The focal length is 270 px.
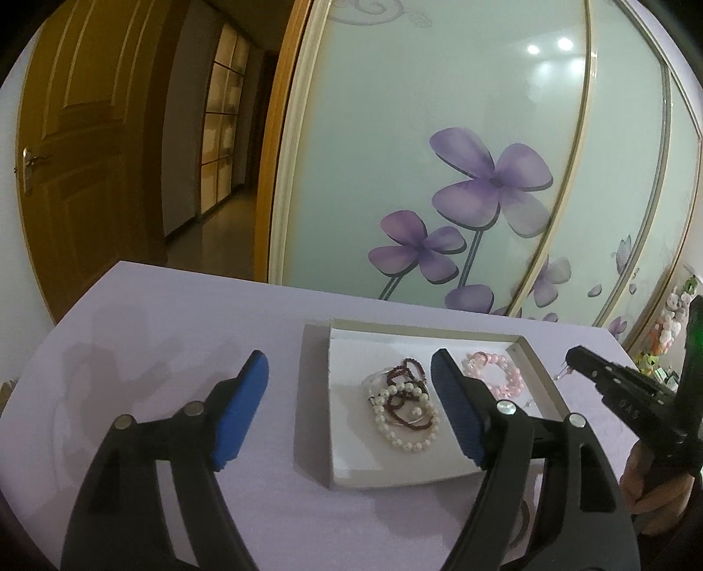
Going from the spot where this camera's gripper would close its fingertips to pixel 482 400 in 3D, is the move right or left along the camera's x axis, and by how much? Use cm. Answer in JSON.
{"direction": "right", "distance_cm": 4.4}

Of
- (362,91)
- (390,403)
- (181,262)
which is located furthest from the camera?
(181,262)

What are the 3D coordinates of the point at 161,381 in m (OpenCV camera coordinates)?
(-0.187, 0.093, 0.207)

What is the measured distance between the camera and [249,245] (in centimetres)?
217.0

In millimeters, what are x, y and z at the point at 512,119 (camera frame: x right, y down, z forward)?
(428, -443, 517)

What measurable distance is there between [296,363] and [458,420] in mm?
217

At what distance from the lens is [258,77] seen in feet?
7.977

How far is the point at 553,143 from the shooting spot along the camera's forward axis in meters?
0.539

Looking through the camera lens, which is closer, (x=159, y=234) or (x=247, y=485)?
(x=247, y=485)

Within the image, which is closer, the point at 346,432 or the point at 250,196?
the point at 346,432

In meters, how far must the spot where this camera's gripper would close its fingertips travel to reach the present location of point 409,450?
0.147

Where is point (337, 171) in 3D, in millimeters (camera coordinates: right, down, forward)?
(-32, -276, 604)

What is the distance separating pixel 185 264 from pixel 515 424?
2090mm

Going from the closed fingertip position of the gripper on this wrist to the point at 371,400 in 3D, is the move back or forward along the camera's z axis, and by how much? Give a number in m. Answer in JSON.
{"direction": "forward", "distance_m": 0.116}

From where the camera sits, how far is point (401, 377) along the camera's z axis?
0.924ft

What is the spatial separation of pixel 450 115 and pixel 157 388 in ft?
2.444

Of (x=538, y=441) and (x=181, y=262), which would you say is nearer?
(x=538, y=441)

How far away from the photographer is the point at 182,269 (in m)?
1.642

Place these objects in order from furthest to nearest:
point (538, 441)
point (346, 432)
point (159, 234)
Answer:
1. point (159, 234)
2. point (346, 432)
3. point (538, 441)

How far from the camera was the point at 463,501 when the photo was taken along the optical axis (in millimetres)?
164

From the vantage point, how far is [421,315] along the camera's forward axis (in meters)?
0.396

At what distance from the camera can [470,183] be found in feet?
2.047

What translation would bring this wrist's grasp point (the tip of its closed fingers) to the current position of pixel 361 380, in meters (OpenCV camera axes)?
(0.012, 0.063, 0.140)

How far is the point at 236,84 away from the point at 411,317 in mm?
3186

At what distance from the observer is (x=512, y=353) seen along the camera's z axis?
0.344 metres

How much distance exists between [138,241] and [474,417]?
1.732 metres

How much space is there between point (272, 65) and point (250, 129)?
3.264 ft
